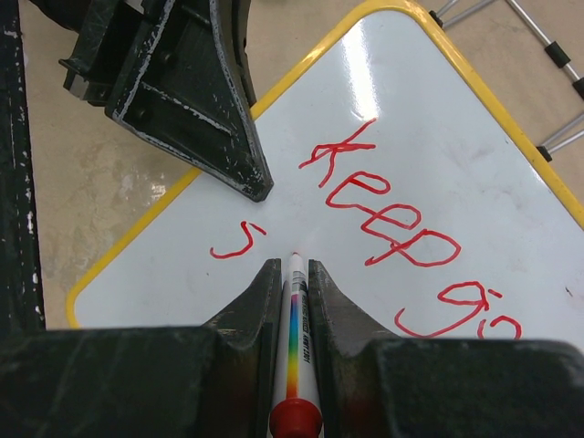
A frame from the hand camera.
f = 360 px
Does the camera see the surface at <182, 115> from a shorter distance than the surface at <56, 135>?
Yes
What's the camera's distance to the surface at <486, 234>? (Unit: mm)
178 millimetres
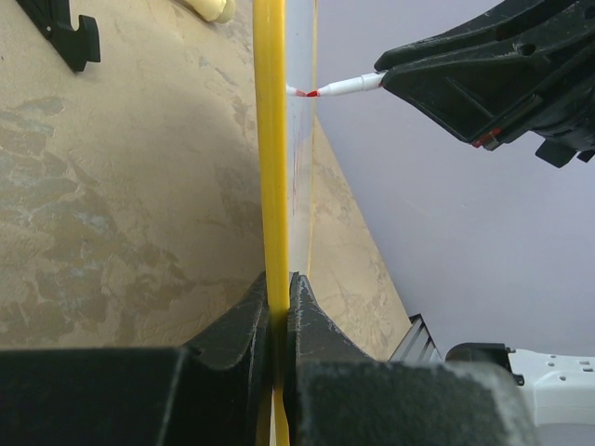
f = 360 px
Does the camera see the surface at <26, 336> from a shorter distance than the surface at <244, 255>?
Yes
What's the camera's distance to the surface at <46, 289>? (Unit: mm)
199 millimetres
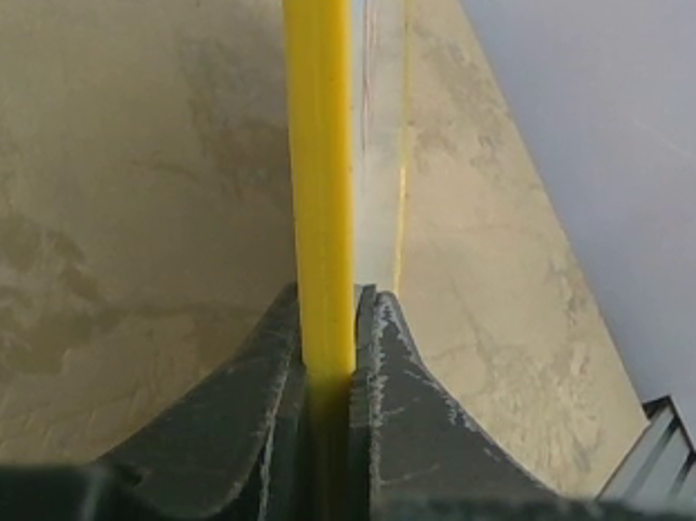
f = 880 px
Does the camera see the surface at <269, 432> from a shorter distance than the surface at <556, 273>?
Yes
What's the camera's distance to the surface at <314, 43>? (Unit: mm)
86 millimetres
